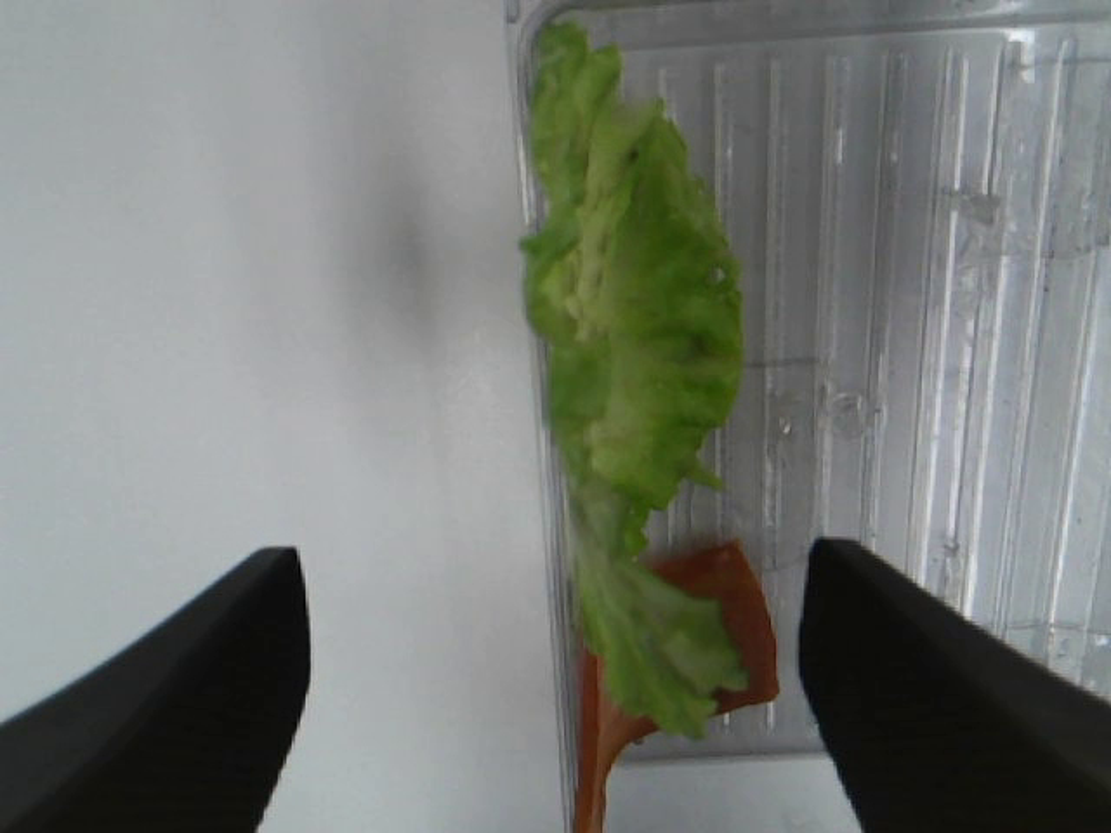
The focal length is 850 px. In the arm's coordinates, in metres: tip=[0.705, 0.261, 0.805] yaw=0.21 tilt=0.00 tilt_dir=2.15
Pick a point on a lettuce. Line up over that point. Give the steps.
Lettuce: pixel (634, 347)
Spot straight below the gripper: (547, 401)
Error right in the picture: about 0.017 m
Error up in the picture: about 0.017 m
Picture right, in the arm's axes = (cos(yaw), sin(yaw)) = (cos(0.21), sin(0.21)) = (0.978, 0.208)
Picture up, in the arm's axes = (-sin(yaw), cos(yaw)) = (-0.208, 0.978)
Move = error right * picture right + error up * picture up = 0.017 * (0.978, 0.208) + 0.017 * (-0.208, 0.978) = (0.013, 0.020) m
New position = tip + move = (0.705, 0.261) + (0.013, 0.020) = (0.718, 0.281) m
Distance to move = sqrt(0.013^2 + 0.020^2) = 0.024 m
Already lined up (within 0.02 m)? 0.024 >= 0.02, so no
